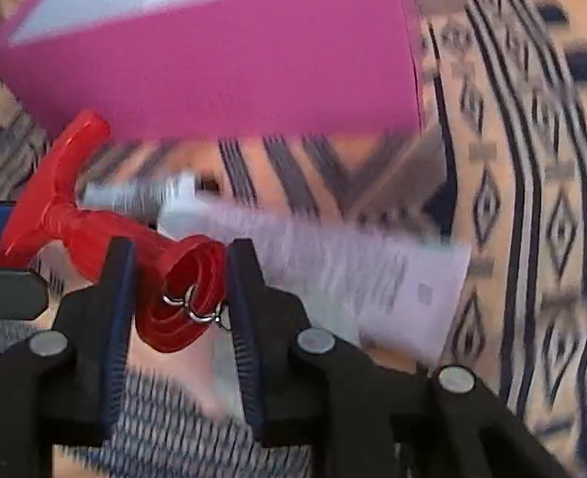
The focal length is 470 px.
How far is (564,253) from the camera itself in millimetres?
191

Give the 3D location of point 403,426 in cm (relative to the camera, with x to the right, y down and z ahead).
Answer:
(2.0, 3.2, 7.6)

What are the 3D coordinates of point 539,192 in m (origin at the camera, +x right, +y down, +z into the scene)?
(0.123, -0.016, 0.211)

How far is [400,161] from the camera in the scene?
0.813 feet

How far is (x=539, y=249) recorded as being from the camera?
196mm

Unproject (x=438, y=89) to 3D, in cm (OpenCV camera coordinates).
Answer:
(9.1, -8.4, 26.7)

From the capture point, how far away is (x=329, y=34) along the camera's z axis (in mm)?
206

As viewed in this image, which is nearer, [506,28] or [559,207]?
[559,207]

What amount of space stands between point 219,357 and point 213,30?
0.514 ft

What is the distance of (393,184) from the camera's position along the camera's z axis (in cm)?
24.1

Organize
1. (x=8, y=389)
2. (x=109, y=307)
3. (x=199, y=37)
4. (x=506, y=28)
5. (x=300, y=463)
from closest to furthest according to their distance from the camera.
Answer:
(x=8, y=389) < (x=109, y=307) < (x=300, y=463) < (x=199, y=37) < (x=506, y=28)

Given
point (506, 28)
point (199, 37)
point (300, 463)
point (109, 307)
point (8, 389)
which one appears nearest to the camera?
point (8, 389)

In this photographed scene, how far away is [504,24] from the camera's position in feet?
0.919

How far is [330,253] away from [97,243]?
0.106m

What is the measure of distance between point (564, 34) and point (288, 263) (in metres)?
0.237

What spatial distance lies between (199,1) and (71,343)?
17.9 cm

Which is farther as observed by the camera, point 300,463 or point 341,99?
point 341,99

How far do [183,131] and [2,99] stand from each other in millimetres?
286

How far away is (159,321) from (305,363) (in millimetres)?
50

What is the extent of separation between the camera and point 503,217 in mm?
211

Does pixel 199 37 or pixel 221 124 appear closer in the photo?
pixel 199 37

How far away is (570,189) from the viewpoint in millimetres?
206

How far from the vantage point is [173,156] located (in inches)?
11.79
